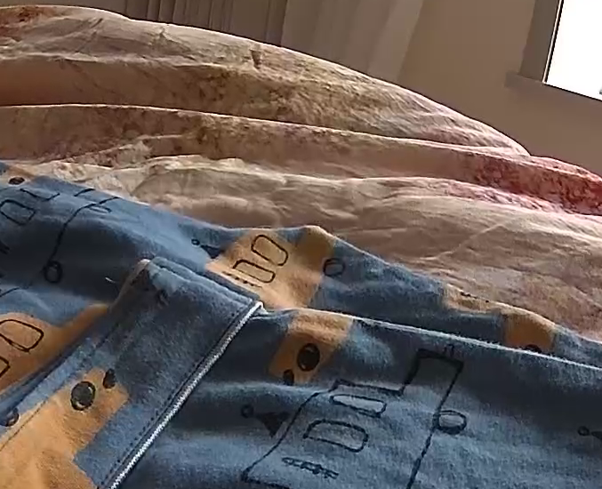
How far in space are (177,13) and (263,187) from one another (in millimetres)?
1865

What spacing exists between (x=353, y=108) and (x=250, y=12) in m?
1.568

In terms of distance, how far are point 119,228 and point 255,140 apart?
0.162 m

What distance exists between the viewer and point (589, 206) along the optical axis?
39.0 cm

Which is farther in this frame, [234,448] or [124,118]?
[124,118]

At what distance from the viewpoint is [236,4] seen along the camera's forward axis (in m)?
1.901

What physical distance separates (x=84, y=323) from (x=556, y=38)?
1601 millimetres

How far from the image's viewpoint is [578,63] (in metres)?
1.649

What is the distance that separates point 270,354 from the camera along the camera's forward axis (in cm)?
19.9

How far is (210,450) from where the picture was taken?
0.530 ft

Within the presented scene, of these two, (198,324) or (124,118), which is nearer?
(198,324)

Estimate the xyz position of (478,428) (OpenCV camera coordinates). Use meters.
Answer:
(0.051, 0.052, 0.182)

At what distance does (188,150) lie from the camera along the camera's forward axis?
0.390m

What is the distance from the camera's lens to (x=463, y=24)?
5.393ft

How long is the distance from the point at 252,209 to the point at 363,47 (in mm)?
1448

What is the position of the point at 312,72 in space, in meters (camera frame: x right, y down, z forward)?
(0.008, -0.129, 0.489)

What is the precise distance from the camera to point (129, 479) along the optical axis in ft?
0.484

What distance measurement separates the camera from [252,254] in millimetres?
275

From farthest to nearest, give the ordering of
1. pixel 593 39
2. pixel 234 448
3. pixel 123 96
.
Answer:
pixel 593 39 > pixel 123 96 > pixel 234 448

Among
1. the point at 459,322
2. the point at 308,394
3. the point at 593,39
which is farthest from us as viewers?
the point at 593,39

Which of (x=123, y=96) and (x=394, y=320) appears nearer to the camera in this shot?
(x=394, y=320)

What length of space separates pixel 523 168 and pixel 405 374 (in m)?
0.242

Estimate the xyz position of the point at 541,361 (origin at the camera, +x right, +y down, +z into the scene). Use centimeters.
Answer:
(7.6, 3.5, 19.9)
